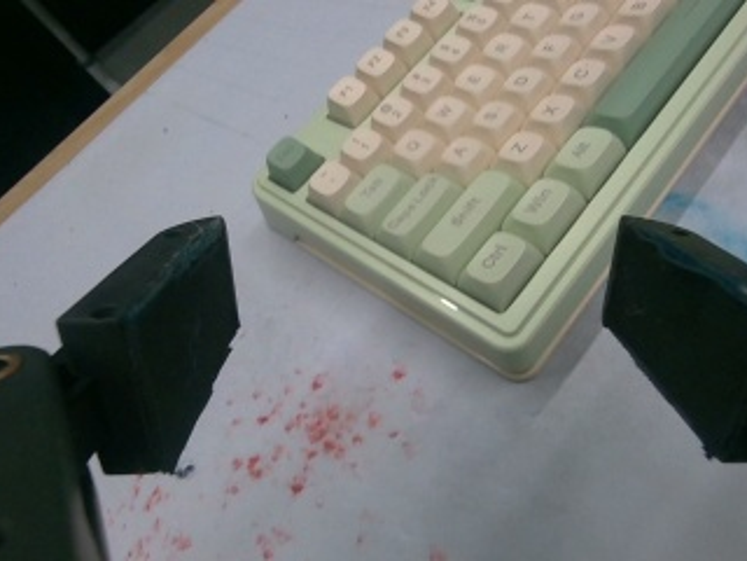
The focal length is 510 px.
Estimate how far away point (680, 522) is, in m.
0.125
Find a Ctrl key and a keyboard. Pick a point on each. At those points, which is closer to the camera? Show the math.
Ctrl key: at (292, 160), depth ~ 20.3 cm
Keyboard: at (510, 127), depth ~ 18.0 cm
Comparison: 18.0 < 20.3
Closer: keyboard
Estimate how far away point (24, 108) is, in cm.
138.2
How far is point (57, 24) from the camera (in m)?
1.329
